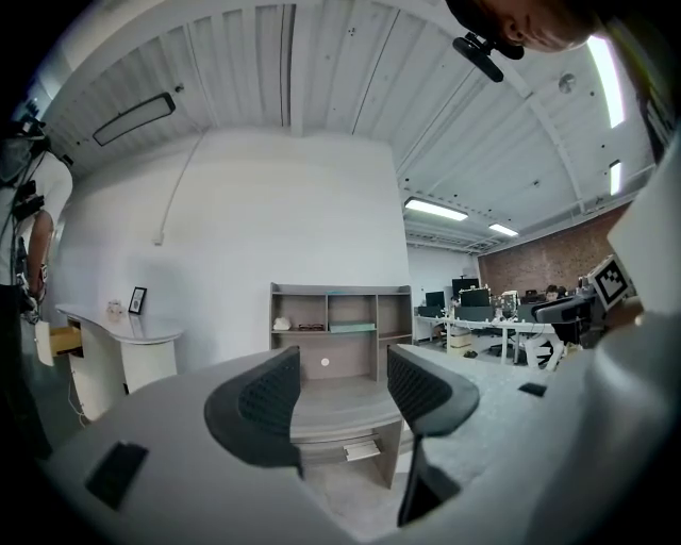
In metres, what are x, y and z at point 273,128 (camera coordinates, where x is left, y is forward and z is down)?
(0.665, 1.167, -1.369)

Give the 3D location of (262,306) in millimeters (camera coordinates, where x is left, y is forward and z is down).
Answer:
(498, 914, 219)

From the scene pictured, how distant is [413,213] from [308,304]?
9.021ft

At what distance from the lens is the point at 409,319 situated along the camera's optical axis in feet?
3.281

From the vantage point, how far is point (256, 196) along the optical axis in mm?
1023

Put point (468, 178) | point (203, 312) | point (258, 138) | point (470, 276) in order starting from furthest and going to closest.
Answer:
point (470, 276) → point (468, 178) → point (258, 138) → point (203, 312)

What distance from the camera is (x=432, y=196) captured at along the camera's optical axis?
2366mm

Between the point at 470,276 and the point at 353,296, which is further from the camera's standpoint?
the point at 470,276

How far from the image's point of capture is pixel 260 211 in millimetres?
1012

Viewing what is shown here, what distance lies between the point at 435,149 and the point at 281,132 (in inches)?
66.44

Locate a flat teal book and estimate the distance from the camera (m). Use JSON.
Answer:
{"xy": [351, 327], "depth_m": 0.840}

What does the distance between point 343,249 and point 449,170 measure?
2007 millimetres

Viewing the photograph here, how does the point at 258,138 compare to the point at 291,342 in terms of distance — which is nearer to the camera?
the point at 291,342

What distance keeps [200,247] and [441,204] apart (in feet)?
8.796

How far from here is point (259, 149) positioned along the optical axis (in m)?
1.093

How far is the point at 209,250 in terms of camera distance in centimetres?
88.6

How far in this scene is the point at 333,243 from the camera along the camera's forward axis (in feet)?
3.574

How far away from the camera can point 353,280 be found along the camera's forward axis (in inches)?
42.34
